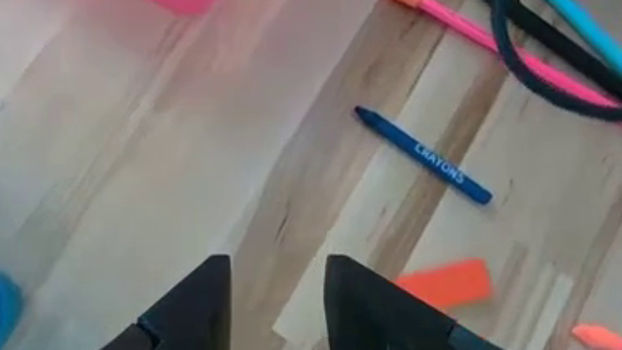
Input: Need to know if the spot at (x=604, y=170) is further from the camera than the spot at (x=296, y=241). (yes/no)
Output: yes
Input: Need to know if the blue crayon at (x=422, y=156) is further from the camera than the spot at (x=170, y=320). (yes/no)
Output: yes
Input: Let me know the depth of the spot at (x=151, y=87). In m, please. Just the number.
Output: 0.28
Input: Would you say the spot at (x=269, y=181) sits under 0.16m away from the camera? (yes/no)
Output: no
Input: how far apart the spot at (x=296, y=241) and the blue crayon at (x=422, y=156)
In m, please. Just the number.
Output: 0.08
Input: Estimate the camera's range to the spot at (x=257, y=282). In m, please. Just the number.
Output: 0.27
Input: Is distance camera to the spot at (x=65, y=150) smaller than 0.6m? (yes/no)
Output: yes
